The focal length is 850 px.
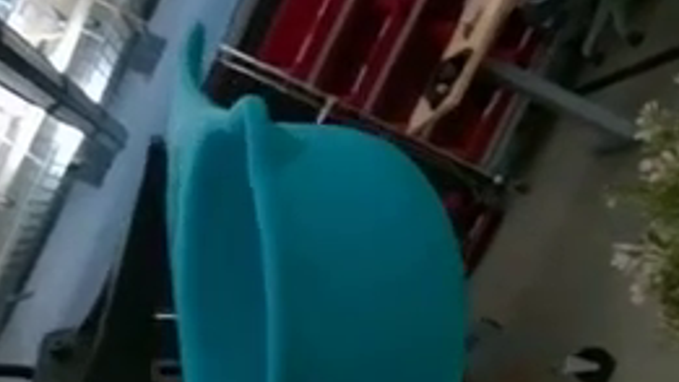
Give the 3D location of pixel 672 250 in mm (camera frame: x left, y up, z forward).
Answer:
(-147, -29, 407)

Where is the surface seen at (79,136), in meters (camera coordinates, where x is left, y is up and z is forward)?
(1.530, 0.326, 4.836)

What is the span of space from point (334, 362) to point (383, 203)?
0.029 meters

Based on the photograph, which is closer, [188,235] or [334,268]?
[334,268]

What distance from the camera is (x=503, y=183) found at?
14.928 ft

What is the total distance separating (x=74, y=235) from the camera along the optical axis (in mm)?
4886

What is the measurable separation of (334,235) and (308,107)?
4252mm

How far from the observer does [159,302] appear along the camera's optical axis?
19.6 cm

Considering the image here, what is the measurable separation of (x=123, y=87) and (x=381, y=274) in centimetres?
490.0

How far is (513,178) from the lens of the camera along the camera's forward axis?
456.8cm

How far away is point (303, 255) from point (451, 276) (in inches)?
1.02

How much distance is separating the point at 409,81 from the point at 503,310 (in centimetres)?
121.3

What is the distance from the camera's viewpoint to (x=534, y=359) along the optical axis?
3.246 metres

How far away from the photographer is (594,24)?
3.976 meters

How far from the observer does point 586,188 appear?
12.080ft

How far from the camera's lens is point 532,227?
4028 mm

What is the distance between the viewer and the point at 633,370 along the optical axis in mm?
2576

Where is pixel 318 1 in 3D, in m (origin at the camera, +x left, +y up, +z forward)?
(0.127, 0.948, 4.421)

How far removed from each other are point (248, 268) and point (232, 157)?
24 mm
